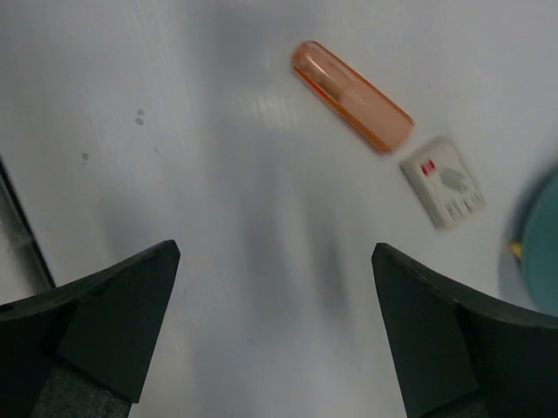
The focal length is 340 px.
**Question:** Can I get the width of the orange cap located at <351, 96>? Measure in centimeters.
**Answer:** About 2.4 cm

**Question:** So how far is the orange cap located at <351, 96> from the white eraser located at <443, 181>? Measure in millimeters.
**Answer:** About 79 mm

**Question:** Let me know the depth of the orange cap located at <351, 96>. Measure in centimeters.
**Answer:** About 20.1 cm

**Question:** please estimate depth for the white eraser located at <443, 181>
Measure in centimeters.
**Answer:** About 21.5 cm

